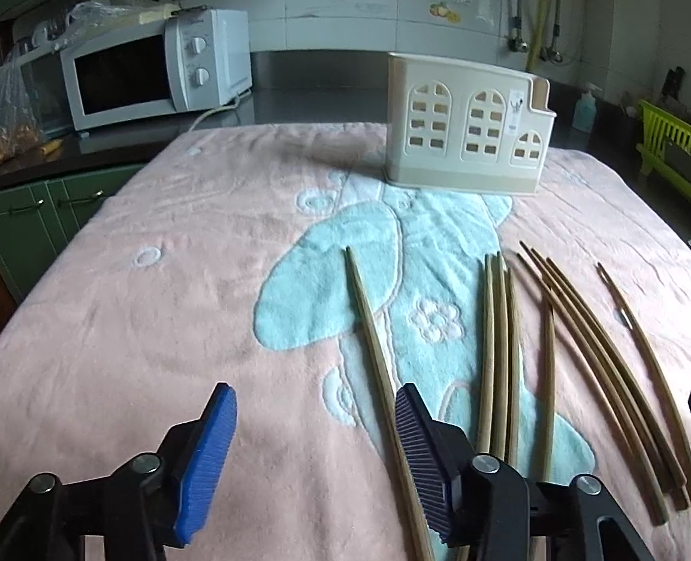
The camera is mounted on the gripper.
### What's nearer the camera in this picture, the pink towel at 169,342 or the cream utensil holder at 469,133? Use a full sentence.
Depth-wise, of the pink towel at 169,342 and the cream utensil holder at 469,133, the nearer is the pink towel.

### Looking at this photo, is the surface at 557,482 or the white microwave at 157,73 farther from where the picture was taken? Use a full sentence.
Comparing the surface at 557,482 with the white microwave at 157,73, the object at greater depth is the white microwave at 157,73.

### Give the depth of the surface at 226,335 relative to the camera. Use a full sentence.
The distance between the lens and the surface at 226,335 is 0.220 m.

### I'm wondering how far the cream utensil holder at 469,133 is from the pink towel at 169,342. Use a full sentence.
The distance from the pink towel at 169,342 to the cream utensil holder at 469,133 is 0.344 m.

### does the surface at 416,105 exceed 0.17 m in distance from the camera
Yes or no?
yes

### For the surface at 157,501 and the surface at 531,126, whose distance to the camera is larger? Use a full sentence.
Between the surface at 157,501 and the surface at 531,126, the greater distance from the camera belongs to the surface at 531,126.

### the depth at the surface at 107,15? Use a full sentence.
Looking through the camera, the surface at 107,15 is about 0.583 m away.

